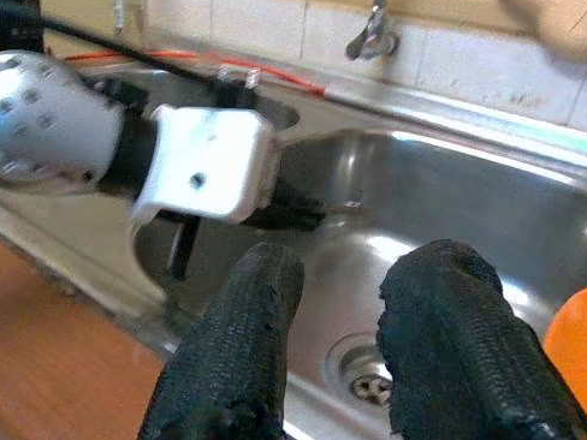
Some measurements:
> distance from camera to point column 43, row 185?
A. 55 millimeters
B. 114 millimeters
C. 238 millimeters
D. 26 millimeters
C
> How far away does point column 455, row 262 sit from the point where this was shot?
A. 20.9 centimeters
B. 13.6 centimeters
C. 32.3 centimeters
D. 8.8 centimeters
D
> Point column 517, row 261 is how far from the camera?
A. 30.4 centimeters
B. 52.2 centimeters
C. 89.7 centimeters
B
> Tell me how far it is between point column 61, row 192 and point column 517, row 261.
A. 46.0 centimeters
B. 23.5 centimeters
A
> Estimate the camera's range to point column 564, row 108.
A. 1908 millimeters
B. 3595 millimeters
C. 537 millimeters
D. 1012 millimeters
C
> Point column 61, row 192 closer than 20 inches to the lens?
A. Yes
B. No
A
